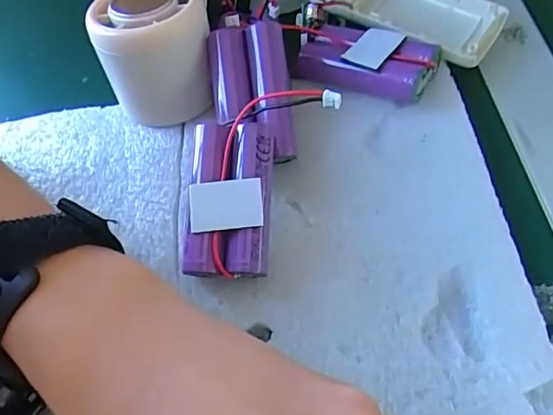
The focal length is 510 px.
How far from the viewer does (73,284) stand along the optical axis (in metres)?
0.162

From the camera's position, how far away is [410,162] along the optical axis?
0.803ft

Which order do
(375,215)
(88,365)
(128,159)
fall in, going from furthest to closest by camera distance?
(128,159), (375,215), (88,365)

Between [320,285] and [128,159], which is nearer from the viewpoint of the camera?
[320,285]

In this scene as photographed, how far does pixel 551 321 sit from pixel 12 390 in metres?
0.209

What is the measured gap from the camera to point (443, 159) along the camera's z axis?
24.4cm

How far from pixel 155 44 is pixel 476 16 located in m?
0.174

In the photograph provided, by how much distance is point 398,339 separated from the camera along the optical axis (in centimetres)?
20.7

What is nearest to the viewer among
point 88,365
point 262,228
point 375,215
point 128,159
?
point 88,365

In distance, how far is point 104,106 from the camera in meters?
0.281

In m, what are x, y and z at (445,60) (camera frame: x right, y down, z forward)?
(0.087, -0.076, 0.265)

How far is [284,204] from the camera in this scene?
24.3cm

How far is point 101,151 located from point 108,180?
1.8cm

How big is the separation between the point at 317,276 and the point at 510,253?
0.083 metres

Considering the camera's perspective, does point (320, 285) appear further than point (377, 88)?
No

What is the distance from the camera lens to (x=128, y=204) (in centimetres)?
24.7

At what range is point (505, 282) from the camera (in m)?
0.214

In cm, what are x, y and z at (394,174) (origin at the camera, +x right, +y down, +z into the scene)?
(5.6, -1.6, 24.3)

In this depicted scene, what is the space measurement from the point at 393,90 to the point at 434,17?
6.7 cm

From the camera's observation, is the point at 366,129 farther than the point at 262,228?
Yes

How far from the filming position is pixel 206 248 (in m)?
0.215

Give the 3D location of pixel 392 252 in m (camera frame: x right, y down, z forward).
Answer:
(0.051, 0.020, 0.226)

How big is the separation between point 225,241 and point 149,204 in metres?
0.053
